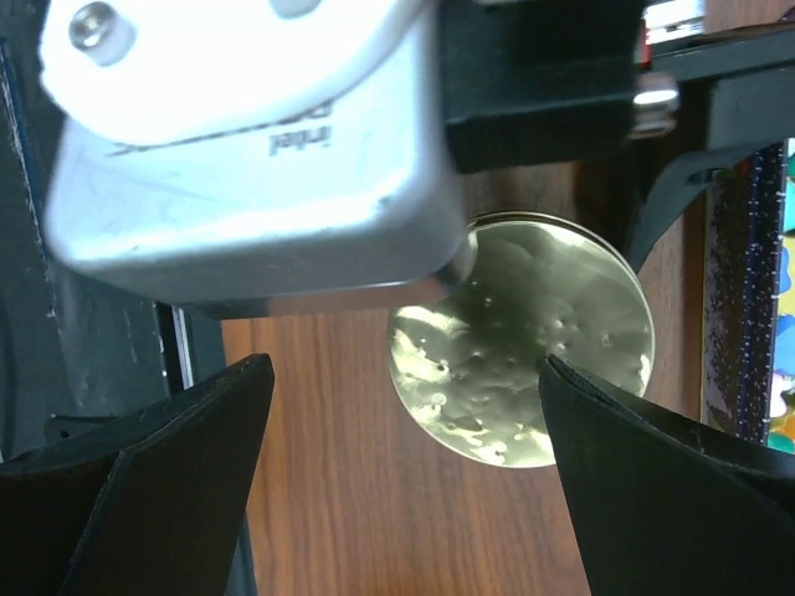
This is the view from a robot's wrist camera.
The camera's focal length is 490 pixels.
Does the round tin at (548, 291) lie closer than 3 in to the tips of the claw? -> Yep.
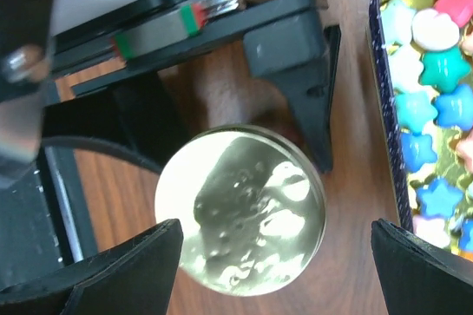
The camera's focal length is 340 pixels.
Does the gold metal lid at (245, 193) lie closer than 2 in to the tips of the claw? -> Yep.
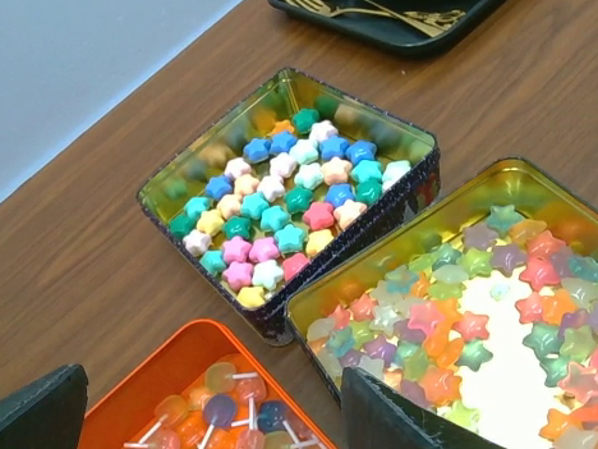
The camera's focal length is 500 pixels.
Does the orange tray at (202, 343) lie closer than 9 in to the tips of the claw? -> Yep.
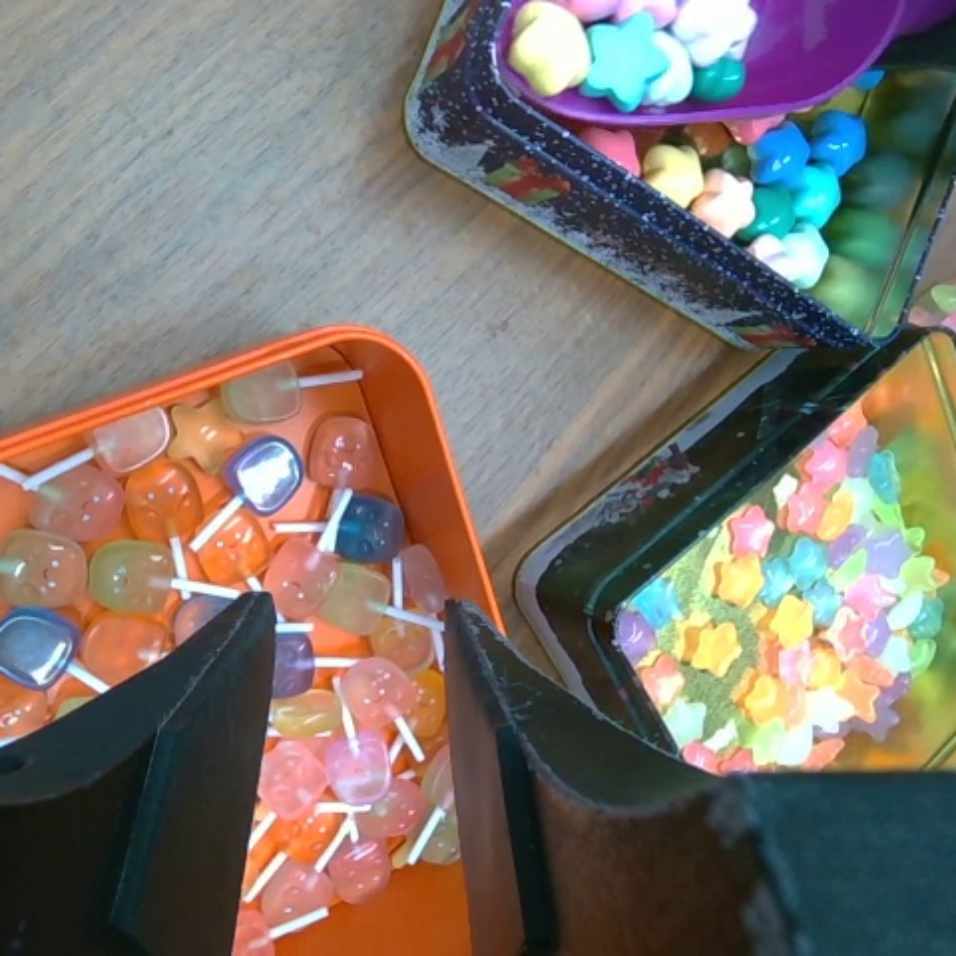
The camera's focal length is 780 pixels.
Does the magenta scoop at (811, 48) lie closer than 5 in to the tips of the claw? -> Nope.
